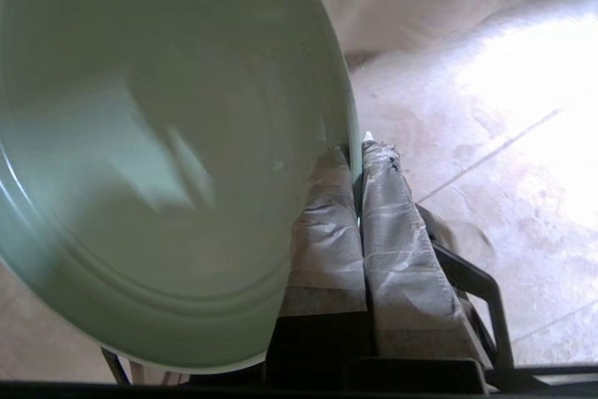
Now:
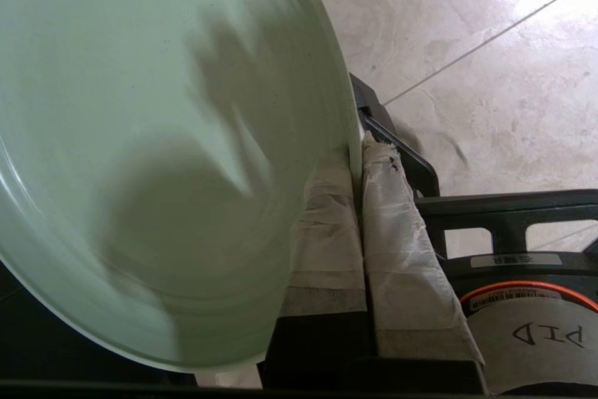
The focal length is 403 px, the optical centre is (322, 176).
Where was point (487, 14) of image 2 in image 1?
[506, 122]
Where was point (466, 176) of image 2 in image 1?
[496, 258]
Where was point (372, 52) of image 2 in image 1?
[405, 158]
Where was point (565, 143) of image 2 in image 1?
[583, 224]
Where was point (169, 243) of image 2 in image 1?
out of view
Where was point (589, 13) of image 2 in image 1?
[592, 117]
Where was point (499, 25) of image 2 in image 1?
[517, 130]
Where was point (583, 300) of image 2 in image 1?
out of view
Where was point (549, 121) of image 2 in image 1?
[567, 206]
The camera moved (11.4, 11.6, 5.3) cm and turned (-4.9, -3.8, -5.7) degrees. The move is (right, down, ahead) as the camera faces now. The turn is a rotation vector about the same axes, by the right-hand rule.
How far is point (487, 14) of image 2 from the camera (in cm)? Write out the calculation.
In image 1: (506, 122)
Lens distortion: small
With the camera's turn undone = (506, 122) rotated by (4.9, 3.8, 5.7) degrees = (549, 105)
Disparity in y = 105 - 14 = 91 px
Pixels from centre = 105 - 176 = -71 px
Depth = (focal length * move down - pixels from centre * move ahead) / disparity = (403 * 11.6 - (-71) * 5.3) / 91 = (4674.8 - (-376.3)) / 91 = 5051.1 / 91 = 55.5 cm
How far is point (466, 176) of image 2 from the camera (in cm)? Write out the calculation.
In image 1: (496, 258)
Lens distortion: small
With the camera's turn undone = (496, 258) rotated by (4.9, 3.8, 5.7) degrees = (518, 243)
Disparity in y = 243 - 176 = 67 px
Pixels from centre = 243 - 176 = 67 px
Depth = (focal length * move down - pixels from centre * move ahead) / disparity = (403 * 11.6 - 67 * 5.3) / 67 = (4674.8 - 355.1) / 67 = 4319.7 / 67 = 64.5 cm
